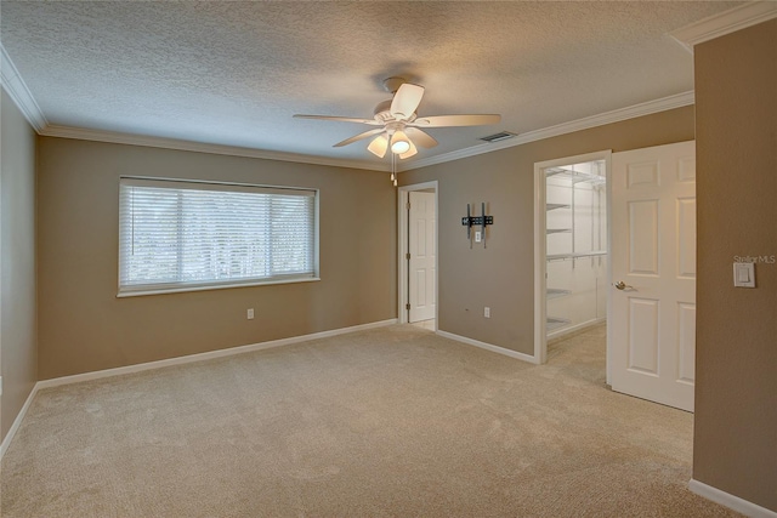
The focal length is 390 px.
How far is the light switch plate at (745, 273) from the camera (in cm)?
183.9
